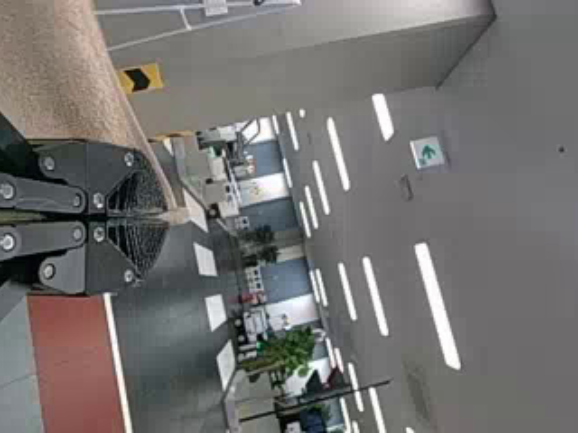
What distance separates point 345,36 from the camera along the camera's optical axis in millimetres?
2108

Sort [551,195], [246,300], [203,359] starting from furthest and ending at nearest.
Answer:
[246,300] > [203,359] > [551,195]

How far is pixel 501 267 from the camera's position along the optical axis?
8.783ft

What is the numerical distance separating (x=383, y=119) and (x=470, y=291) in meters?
1.981

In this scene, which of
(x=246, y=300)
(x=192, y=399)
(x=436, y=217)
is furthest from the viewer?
(x=246, y=300)

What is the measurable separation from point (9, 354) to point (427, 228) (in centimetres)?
329.3

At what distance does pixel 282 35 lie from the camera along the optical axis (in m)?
2.095

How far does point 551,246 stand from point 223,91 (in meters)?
2.084

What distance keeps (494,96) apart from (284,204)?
25.972ft

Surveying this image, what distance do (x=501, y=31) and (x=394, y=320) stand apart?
4187mm

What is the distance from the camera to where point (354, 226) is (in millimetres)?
6612

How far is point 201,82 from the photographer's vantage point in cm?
219.0

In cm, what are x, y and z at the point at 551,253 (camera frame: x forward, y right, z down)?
(216.3, 148.6, 21.0)

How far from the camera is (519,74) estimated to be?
2100mm

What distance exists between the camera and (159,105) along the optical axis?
92.04 inches

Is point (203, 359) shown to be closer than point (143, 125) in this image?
No

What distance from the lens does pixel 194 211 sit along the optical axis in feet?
23.974

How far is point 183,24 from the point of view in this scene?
6.863ft

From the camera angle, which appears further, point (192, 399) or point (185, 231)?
point (185, 231)

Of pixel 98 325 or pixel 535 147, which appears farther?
pixel 98 325

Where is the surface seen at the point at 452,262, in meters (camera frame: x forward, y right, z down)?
(3.394, 1.433, 0.404)

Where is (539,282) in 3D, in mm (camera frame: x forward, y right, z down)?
(2330, 1521, 401)

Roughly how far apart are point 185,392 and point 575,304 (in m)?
3.609
